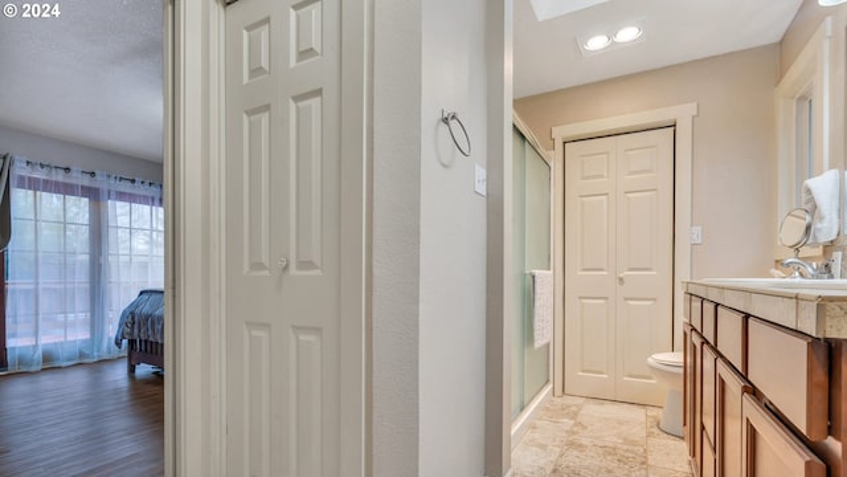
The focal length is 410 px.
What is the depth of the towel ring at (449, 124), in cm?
131.6
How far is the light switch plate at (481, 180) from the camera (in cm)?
158.0
